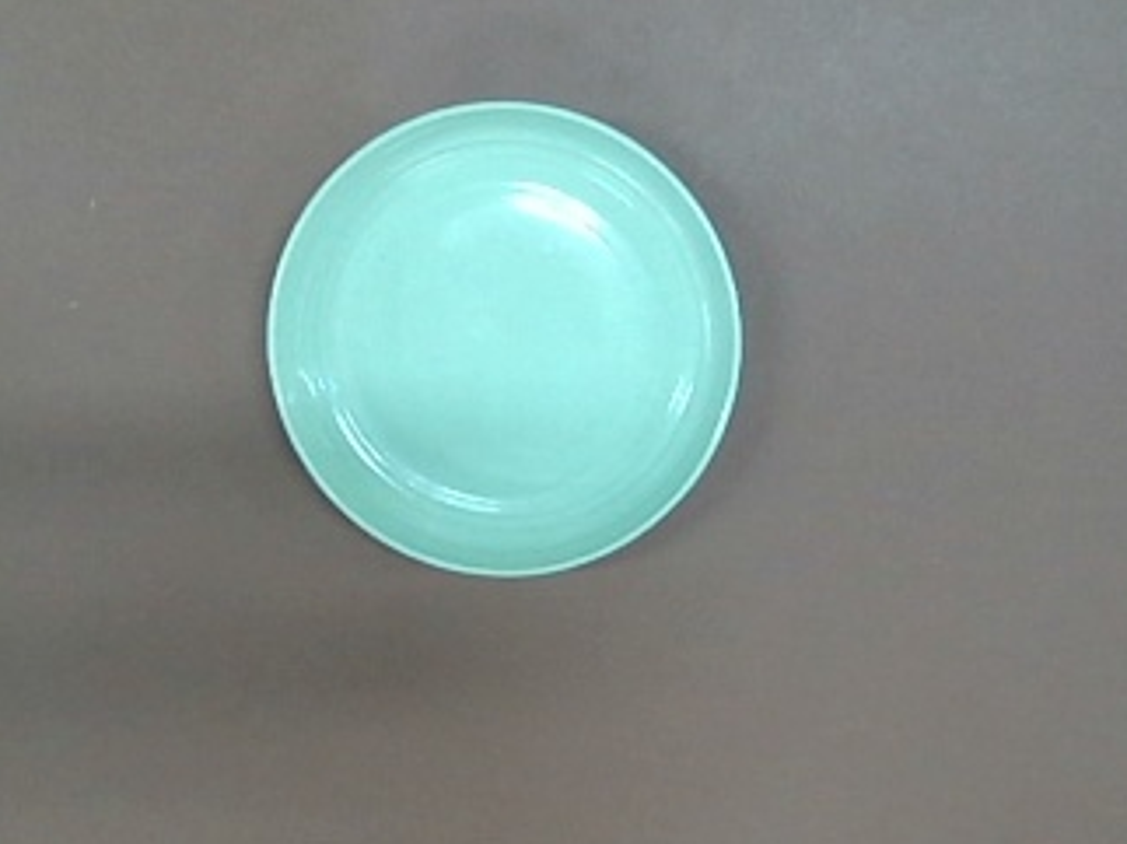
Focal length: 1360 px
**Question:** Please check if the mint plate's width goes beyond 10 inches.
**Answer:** nope

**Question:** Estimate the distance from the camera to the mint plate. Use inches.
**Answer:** about 23.1 inches

